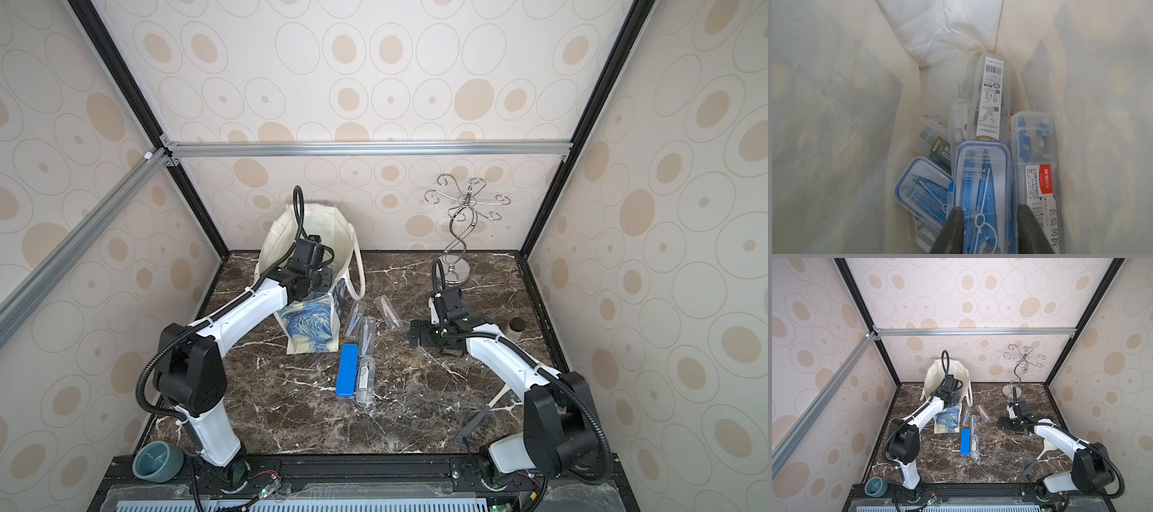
[request] what's the side-to-side gap from the fingers to the red-labelled case at pixel (1036,150)
Give it in centimeters.
[reply] right: 4.7 cm
[request] Teleop check — nudging the hand 20 cm forward, would it still be short of the red-labelled case at pixel (1036,150)? True or false?
[reply] false
[request] fingertips to the small green-tagged case at pixel (934,142) under 6.5 cm? True or false?
[reply] false
